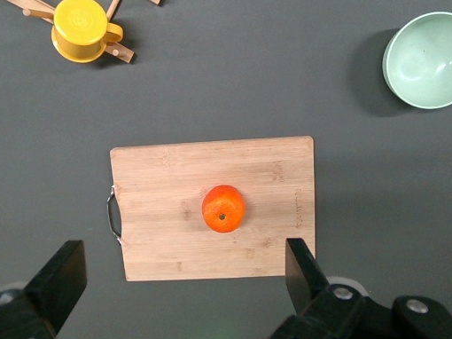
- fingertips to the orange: 0.358 meters
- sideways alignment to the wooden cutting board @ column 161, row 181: Left: 0.068 meters
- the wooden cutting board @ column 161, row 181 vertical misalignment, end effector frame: Down: 0.057 meters
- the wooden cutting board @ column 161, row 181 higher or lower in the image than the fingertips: Higher
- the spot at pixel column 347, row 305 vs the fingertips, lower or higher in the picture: Lower
